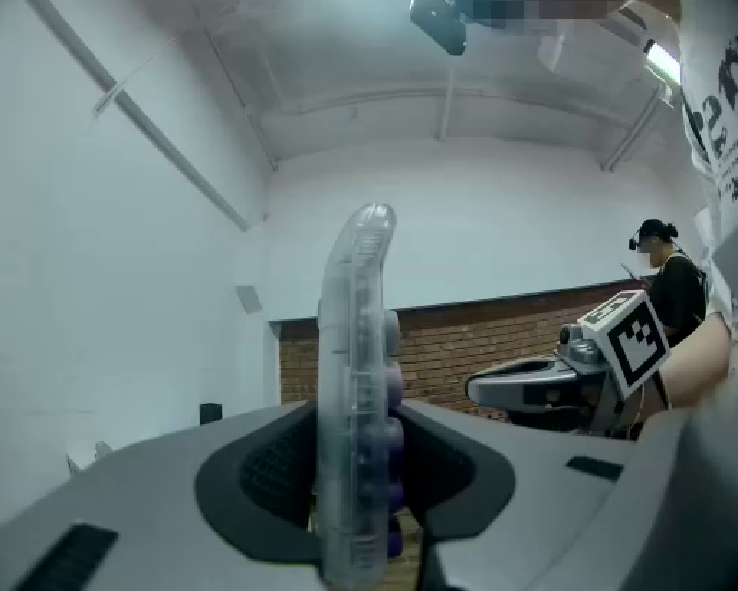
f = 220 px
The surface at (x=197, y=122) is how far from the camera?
approximately 0.98 m

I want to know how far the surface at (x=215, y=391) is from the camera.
approximately 1.14 m

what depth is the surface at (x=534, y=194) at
approximately 1.91 m

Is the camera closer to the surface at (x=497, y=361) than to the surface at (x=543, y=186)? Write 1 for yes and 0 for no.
1

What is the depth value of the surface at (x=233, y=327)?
approximately 1.46 m

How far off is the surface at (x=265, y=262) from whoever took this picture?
approximately 1.71 m

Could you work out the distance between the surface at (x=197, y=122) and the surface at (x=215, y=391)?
approximately 1.82 m

